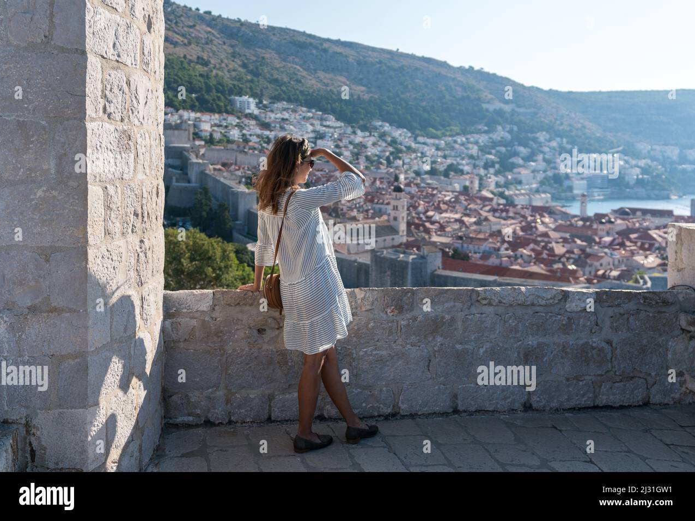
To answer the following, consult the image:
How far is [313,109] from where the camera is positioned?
207 ft

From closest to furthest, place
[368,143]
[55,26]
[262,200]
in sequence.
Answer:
[55,26] → [262,200] → [368,143]

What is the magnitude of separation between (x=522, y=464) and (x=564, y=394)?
2.41ft

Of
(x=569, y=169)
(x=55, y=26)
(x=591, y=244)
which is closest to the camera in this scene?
(x=55, y=26)

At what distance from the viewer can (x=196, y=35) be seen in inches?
2695

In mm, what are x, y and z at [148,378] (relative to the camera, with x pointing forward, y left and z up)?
(2400, 751, -446)

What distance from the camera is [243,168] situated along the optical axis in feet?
152

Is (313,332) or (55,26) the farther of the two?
(313,332)

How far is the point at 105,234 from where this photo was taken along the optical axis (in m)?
1.92

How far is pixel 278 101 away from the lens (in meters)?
65.2

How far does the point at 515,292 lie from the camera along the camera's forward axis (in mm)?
3004

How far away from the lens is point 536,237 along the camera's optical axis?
151 ft

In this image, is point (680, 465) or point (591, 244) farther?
point (591, 244)

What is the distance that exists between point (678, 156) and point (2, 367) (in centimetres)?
8619

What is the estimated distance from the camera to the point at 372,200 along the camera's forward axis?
4982cm

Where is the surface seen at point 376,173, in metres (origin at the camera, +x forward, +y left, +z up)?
(57.82, -2.59, 7.86)

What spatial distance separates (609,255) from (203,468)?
128 ft

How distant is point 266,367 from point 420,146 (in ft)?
232

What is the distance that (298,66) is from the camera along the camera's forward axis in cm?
7655

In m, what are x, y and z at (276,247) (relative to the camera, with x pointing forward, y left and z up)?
(2.34, 0.26, 0.05)

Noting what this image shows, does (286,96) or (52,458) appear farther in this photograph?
(286,96)

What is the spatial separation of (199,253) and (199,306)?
70.6 ft
